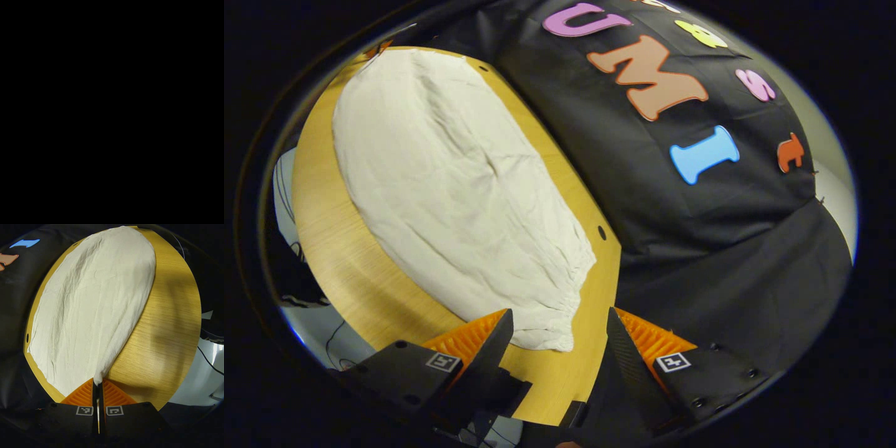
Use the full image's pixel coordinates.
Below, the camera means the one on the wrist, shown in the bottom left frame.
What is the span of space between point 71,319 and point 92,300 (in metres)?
0.056

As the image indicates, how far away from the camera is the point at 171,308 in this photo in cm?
9.5

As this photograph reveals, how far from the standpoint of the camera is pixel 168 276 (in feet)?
0.305

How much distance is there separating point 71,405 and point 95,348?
0.093 metres

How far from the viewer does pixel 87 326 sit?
0.151 m

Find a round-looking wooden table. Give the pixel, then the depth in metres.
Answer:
[165, 317], 0.099 metres

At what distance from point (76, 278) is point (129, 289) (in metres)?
0.141

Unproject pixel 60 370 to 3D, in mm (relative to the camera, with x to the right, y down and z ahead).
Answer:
(-108, 85, 180)

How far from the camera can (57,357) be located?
18.5cm

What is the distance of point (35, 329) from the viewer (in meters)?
0.292

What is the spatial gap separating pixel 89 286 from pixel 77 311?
0.059 meters

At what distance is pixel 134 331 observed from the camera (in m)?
0.118

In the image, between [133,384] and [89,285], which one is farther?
[89,285]

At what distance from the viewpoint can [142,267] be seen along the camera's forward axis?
0.349 feet

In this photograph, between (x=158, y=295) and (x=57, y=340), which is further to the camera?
(x=57, y=340)

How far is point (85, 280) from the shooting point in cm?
16.6

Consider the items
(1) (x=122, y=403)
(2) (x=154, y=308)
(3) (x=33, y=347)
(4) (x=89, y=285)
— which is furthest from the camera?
(3) (x=33, y=347)

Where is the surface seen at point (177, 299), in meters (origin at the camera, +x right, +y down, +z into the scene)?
(0.078, -0.048, 0.091)
